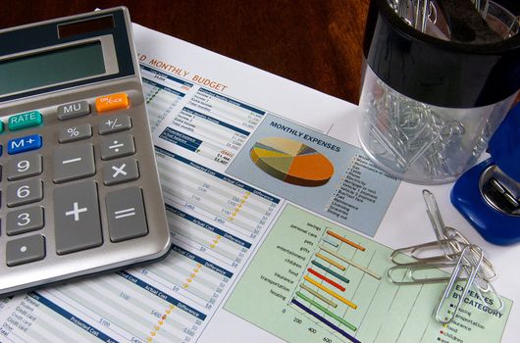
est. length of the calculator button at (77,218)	2.5cm
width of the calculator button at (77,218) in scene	1.7cm
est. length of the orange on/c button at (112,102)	1.3cm
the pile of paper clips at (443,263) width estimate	3.8cm
